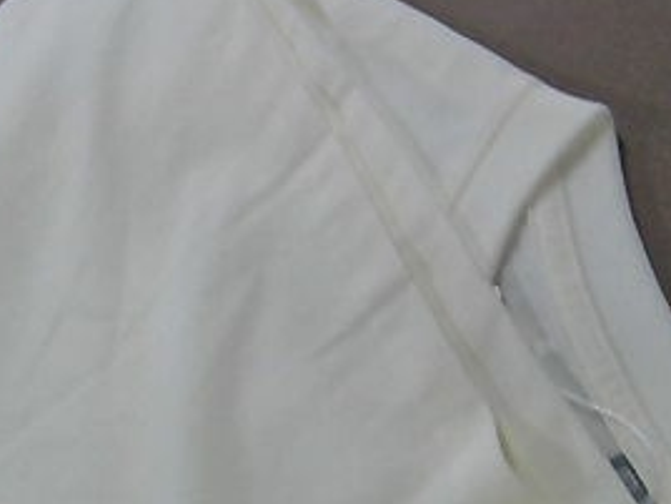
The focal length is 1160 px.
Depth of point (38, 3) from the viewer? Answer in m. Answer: ~0.413 metres.
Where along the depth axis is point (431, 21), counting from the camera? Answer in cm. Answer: ~34.1 centimetres.
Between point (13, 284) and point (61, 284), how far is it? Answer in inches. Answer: ~0.8 inches.
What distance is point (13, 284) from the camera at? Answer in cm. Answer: ~39.4 centimetres.
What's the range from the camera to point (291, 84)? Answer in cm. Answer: ~35.5 centimetres.
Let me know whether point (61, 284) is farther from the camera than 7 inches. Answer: Yes.
